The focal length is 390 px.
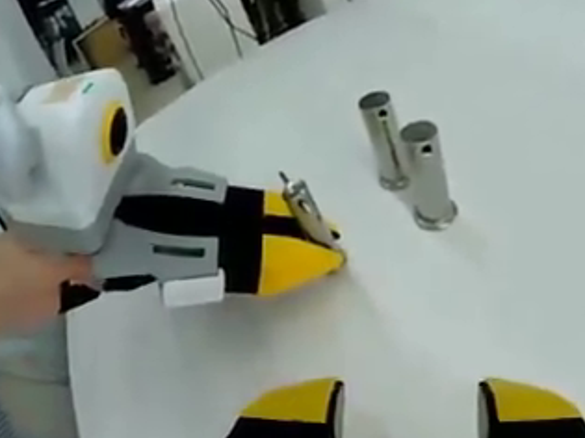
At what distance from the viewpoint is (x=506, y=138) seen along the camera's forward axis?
24.5 centimetres

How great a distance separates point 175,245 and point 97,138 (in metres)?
0.065

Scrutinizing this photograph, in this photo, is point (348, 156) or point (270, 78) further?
point (270, 78)

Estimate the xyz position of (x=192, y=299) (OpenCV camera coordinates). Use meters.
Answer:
(-0.050, 0.038, 0.184)

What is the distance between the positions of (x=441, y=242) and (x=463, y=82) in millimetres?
176

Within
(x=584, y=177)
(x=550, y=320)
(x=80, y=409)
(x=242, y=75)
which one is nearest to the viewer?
(x=550, y=320)

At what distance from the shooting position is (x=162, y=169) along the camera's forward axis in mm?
223

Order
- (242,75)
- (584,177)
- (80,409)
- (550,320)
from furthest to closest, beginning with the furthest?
(242,75)
(80,409)
(584,177)
(550,320)

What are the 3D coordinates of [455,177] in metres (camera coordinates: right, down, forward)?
(0.106, -0.028, 0.241)

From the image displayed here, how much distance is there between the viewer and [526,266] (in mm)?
180

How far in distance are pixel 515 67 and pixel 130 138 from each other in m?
0.318

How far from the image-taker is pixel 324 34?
1.641 ft

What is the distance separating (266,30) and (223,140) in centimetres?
211.7

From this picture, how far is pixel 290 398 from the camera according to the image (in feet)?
0.326

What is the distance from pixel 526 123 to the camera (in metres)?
0.246

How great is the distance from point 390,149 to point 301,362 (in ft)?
0.450

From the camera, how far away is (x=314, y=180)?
0.296 meters

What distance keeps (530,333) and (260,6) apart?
2.319 meters

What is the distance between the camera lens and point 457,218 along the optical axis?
22.0 cm

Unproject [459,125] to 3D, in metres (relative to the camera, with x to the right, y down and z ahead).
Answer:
(0.125, -0.072, 0.273)

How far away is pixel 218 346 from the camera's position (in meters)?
0.233

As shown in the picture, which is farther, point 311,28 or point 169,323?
point 311,28
